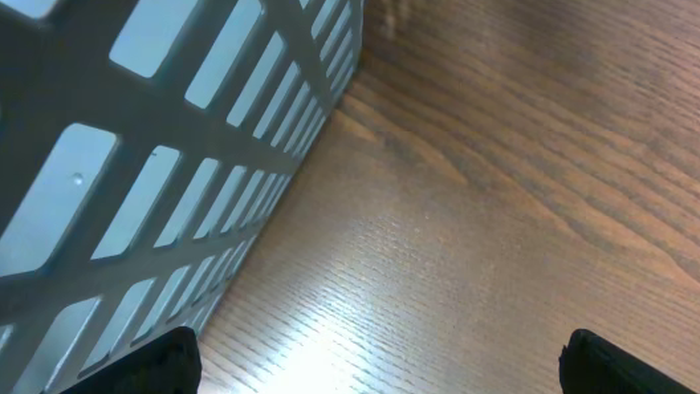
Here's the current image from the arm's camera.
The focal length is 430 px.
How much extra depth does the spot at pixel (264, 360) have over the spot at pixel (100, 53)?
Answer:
0.211 meters
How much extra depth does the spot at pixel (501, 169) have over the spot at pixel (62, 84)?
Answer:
0.201 meters
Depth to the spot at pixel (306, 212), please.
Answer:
0.280 meters
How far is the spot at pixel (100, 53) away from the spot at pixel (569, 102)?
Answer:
0.266 meters
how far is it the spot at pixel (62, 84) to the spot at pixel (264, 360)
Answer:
0.247 meters
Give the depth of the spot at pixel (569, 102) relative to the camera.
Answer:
0.263 meters
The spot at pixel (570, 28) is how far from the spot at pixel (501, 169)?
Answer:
0.100 meters
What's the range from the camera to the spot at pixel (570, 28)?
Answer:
0.265 meters
